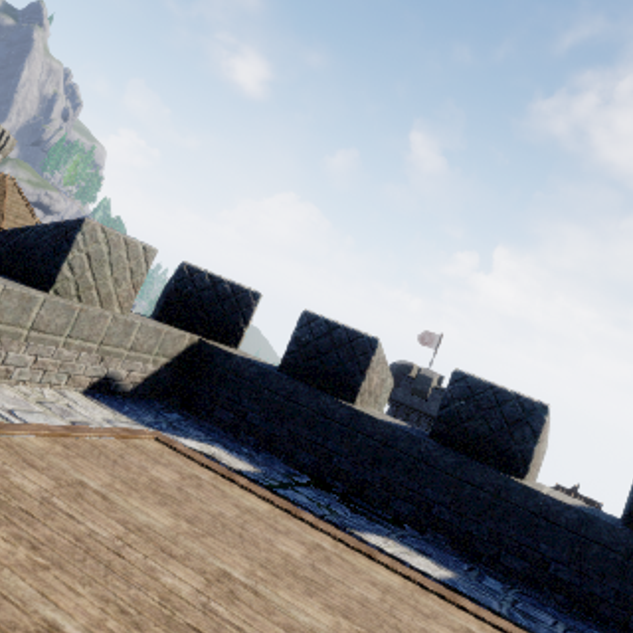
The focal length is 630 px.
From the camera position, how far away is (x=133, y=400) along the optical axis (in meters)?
9.18

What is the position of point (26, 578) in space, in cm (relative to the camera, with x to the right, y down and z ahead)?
(-153, 140, 386)

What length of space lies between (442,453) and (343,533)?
78.9 inches

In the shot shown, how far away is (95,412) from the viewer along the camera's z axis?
25.7ft

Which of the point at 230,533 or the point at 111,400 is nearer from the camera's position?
the point at 230,533

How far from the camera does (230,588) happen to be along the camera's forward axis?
460 cm

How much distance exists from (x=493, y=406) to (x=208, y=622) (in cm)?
508

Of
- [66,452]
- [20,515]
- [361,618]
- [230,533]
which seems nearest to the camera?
[20,515]

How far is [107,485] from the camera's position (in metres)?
5.67

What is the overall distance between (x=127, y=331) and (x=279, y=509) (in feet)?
11.1

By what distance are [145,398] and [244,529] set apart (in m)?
4.19

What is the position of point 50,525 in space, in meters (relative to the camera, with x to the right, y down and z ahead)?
(-1.69, 1.34, 4.60)

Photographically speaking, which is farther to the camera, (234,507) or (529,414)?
(529,414)

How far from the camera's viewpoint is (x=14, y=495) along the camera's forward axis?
4.84 meters

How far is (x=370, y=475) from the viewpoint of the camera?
8445mm

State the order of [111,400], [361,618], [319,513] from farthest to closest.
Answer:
[111,400] > [319,513] > [361,618]

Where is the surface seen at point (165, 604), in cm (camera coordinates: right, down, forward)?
(-85, 168, 410)

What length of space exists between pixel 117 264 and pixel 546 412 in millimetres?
5828

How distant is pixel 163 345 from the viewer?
31.0ft

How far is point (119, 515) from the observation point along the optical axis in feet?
16.9

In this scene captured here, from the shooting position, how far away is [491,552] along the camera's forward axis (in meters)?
7.61

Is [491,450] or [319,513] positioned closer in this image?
[319,513]

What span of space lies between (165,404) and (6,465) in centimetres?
441
